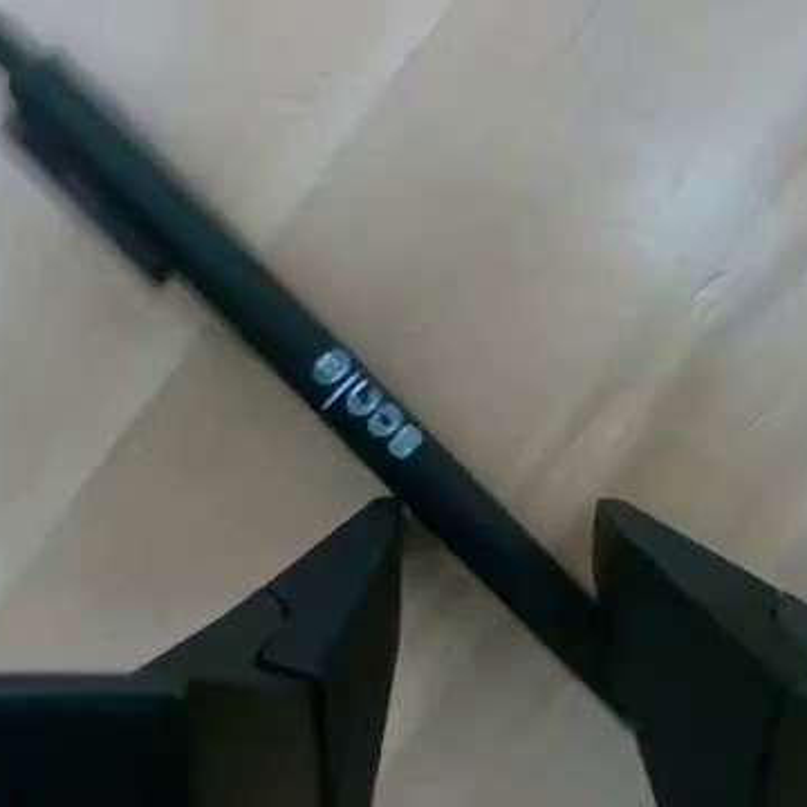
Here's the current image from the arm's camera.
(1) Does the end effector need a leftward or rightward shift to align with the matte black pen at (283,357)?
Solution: Left
